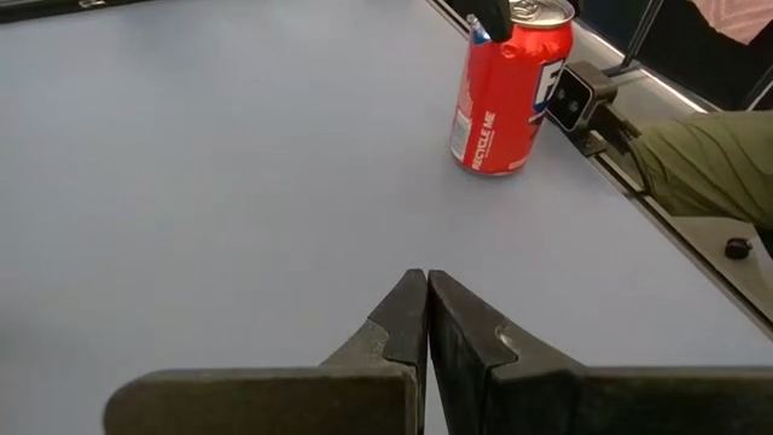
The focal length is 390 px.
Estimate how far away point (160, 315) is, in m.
0.245
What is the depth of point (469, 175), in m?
0.321
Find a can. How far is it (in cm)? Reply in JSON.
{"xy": [513, 67], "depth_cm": 24.2}
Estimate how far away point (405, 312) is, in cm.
7.8
